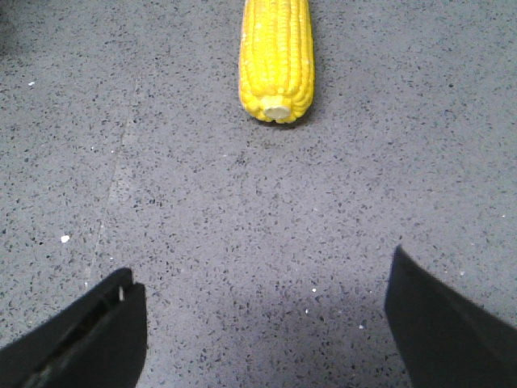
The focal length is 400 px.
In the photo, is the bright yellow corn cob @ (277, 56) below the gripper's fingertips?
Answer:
No.
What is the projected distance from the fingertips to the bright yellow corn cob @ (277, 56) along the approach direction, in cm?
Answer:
17.3 cm.
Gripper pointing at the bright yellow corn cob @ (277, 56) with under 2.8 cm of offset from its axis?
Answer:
No.
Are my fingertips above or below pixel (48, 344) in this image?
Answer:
Above.
